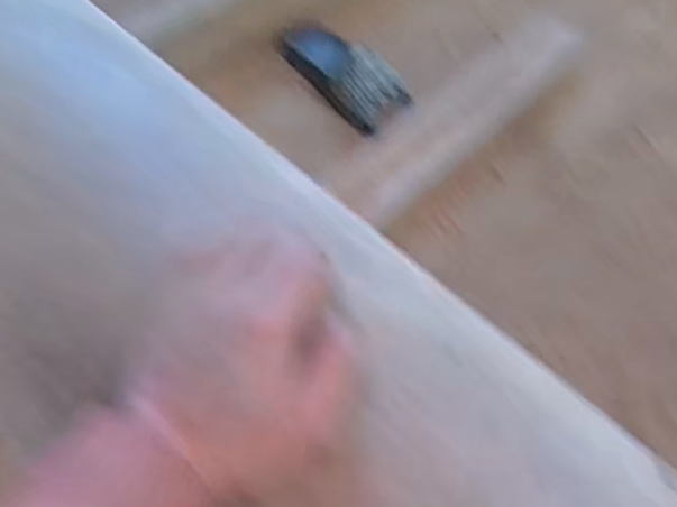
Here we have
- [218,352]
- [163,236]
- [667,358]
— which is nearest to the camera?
[218,352]

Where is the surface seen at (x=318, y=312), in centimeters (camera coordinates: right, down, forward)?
(-1.0, 3.0, 36.0)

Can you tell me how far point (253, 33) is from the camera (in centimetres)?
103.9

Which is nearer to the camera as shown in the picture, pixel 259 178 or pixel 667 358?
pixel 259 178

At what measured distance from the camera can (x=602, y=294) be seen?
2.885 ft

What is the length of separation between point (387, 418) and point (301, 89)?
0.74 m

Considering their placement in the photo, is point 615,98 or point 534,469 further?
point 615,98

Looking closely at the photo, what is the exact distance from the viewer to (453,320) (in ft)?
1.43

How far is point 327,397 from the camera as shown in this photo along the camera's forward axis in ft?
1.15

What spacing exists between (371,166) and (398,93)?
0.411 ft

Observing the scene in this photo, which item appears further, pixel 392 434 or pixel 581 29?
pixel 581 29

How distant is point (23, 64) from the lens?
51.2 centimetres

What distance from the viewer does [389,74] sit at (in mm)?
1015

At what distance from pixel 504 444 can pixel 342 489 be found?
8.9 centimetres

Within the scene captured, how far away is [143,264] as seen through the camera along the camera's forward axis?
37.7 cm

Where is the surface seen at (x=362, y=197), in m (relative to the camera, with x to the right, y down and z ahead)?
(0.031, -0.072, 0.921)

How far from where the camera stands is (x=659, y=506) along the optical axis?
368 mm

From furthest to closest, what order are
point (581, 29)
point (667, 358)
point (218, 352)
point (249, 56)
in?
point (581, 29) > point (249, 56) > point (667, 358) > point (218, 352)

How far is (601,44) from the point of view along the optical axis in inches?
44.36

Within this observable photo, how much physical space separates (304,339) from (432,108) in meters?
0.73

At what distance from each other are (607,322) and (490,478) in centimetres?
56.5

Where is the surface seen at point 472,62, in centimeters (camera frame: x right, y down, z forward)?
(20.5, -29.4, 108.8)

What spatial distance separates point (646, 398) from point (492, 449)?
508mm
